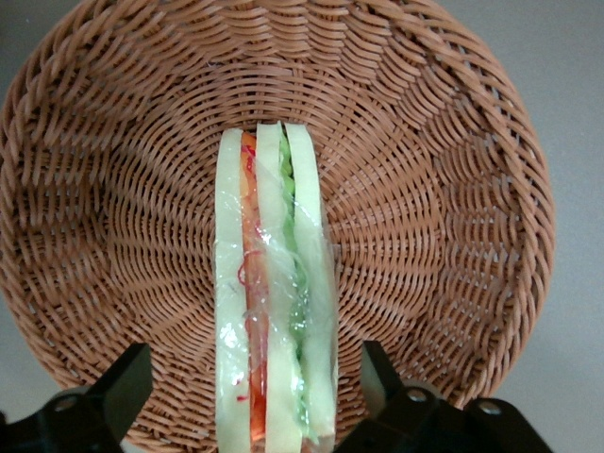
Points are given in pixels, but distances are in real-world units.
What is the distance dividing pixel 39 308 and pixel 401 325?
0.22 metres

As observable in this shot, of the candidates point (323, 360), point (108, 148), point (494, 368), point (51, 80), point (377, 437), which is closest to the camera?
point (377, 437)

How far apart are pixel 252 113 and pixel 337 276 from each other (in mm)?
109

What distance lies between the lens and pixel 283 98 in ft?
0.67

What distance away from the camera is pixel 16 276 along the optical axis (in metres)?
0.20

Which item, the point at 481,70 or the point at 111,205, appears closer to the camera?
the point at 481,70

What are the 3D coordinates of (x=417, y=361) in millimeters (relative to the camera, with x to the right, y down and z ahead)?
(73, 84, 234)

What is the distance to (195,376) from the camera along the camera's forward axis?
0.26 metres

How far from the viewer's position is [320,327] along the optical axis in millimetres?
148

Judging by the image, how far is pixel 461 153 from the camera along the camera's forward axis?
0.19 metres

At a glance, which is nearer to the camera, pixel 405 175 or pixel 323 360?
pixel 323 360

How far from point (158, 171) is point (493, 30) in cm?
20.8

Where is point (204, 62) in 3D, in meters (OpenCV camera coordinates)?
(-0.054, -0.091, 0.197)

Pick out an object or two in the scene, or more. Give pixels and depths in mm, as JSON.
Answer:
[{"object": "sandwich", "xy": [274, 311], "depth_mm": 145}]

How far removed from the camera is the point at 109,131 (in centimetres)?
20.9

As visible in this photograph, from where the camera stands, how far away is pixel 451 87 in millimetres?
168

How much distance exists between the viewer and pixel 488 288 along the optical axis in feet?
0.65

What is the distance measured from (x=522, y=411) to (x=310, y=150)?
0.25 m
